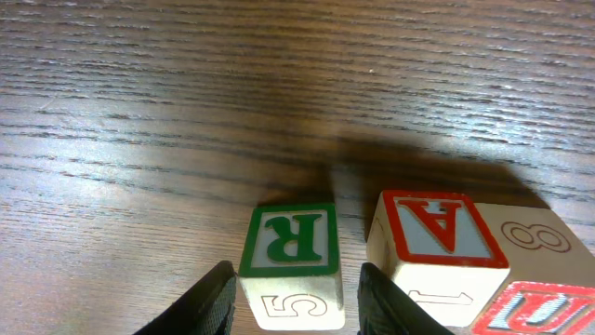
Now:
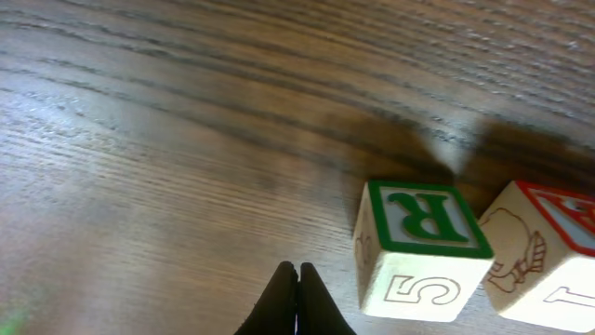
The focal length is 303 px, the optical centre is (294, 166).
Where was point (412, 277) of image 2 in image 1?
[277, 296]
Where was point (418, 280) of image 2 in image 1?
[284, 298]
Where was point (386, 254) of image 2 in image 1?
[242, 280]
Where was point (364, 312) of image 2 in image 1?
[261, 327]
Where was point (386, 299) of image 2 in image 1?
[269, 315]
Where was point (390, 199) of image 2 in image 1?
[266, 225]
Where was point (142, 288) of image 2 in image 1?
[123, 319]
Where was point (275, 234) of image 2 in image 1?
[206, 263]
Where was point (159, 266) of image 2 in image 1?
[127, 300]
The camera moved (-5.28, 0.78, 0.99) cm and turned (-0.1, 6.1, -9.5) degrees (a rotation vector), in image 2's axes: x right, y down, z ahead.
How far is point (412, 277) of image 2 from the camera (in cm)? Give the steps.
Match in image 1: (277, 296)
Lens distortion: small
Without the rotation = (277, 296) rotated by (0.1, -6.1, 9.5) degrees = (223, 290)
Shift in x = 223 - 412 = -189 px
Pixels from centre = 223 - 294 = -71 px
Depth = (focal length × move right - pixels from centre × move ahead) / shift = (303 × (-5.28) - (-71) × 0.99) / (-189) = (-1599.84 - (-70.29)) / (-189) = -1529.55 / (-189) = 8.1 cm
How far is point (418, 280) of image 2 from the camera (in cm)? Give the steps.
Match in image 1: (284, 298)
Lens distortion: small
Without the rotation = (284, 298) rotated by (0.1, -6.1, 9.5) degrees = (230, 293)
Shift in x = 230 - 418 = -188 px
Pixels from centre = 230 - 294 = -64 px
Depth = (focal length × move right - pixels from centre × move ahead) / shift = (303 × (-5.28) - (-64) × 0.99) / (-188) = (-1599.84 - (-63.36)) / (-188) = -1536.48 / (-188) = 8.2 cm
